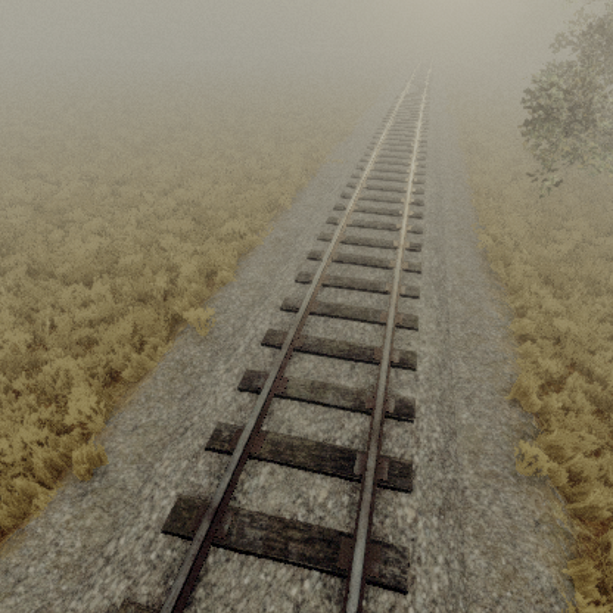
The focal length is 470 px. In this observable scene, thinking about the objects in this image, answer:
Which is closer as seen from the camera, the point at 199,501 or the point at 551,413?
the point at 199,501

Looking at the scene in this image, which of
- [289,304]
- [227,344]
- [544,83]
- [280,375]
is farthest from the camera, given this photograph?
[544,83]

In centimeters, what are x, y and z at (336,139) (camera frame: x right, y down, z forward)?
(151, -840, 2259)

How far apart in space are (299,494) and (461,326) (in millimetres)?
4603

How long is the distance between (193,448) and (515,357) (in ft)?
17.9

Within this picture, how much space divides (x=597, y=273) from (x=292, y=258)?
700 cm

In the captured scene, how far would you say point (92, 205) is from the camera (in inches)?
522

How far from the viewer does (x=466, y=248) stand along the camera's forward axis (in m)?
11.5

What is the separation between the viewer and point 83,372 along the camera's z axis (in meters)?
7.27

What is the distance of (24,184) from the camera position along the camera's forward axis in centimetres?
1514

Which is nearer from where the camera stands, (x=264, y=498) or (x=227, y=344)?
(x=264, y=498)

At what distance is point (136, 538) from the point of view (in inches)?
203

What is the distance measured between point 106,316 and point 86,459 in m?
3.88

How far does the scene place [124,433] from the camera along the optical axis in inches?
255

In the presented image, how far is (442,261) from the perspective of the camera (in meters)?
10.8

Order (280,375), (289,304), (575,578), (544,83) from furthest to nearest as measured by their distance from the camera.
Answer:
1. (544,83)
2. (289,304)
3. (280,375)
4. (575,578)

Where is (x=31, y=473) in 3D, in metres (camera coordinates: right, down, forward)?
(-3.52, 2.09, 6.38)

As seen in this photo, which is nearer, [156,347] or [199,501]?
[199,501]

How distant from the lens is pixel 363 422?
651cm

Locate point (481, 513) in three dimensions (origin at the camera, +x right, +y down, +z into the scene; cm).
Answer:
(196, 228, 561)
